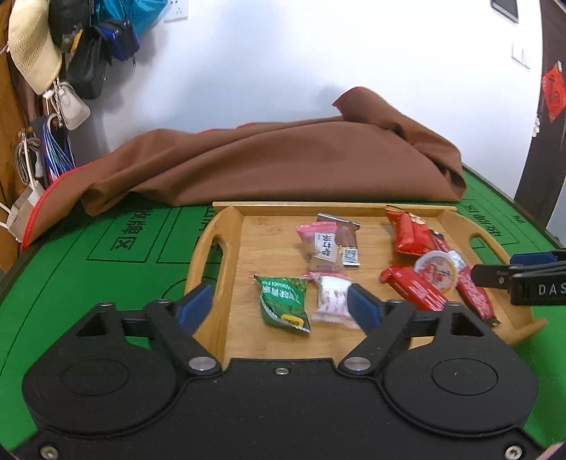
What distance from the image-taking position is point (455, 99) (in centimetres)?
80.9

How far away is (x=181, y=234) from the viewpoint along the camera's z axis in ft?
1.10

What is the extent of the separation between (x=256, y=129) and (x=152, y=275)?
0.30m

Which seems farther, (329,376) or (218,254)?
(218,254)

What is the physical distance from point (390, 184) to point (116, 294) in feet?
1.39

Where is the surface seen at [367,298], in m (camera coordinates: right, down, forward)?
(0.040, 0.035, 0.116)

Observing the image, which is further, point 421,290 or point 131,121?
point 131,121

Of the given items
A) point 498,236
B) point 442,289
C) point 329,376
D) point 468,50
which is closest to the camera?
point 329,376

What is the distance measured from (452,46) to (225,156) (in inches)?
39.21

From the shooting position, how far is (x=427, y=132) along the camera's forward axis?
52.5cm

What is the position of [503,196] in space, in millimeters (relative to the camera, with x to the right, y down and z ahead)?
(544, -66, 475)

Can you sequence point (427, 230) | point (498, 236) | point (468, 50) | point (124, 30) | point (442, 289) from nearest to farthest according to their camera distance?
point (442, 289) < point (427, 230) < point (498, 236) < point (124, 30) < point (468, 50)

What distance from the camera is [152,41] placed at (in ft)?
2.18

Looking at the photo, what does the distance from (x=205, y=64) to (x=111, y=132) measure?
17.85 inches

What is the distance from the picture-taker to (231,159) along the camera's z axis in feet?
1.31

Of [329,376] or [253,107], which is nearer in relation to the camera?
[329,376]

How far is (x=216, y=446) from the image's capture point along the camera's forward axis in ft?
0.11

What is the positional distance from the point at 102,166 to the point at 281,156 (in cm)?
29.4

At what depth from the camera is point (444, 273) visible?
222 mm

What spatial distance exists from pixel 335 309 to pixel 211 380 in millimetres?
169

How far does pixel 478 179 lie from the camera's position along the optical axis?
56.6 cm

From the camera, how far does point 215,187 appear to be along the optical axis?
1.295 feet

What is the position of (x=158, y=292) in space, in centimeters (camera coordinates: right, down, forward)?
(-12.9, 7.1, 24.9)
